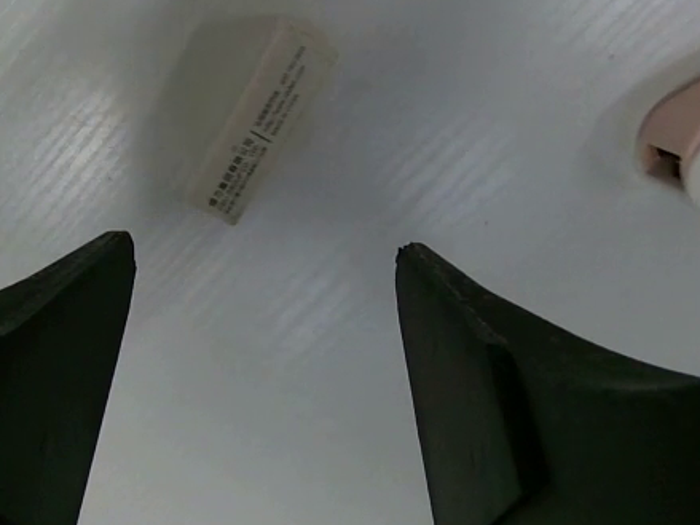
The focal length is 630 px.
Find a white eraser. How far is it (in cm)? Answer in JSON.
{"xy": [278, 61], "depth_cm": 15.6}
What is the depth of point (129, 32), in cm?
17.8
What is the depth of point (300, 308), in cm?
21.2
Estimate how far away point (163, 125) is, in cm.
18.7
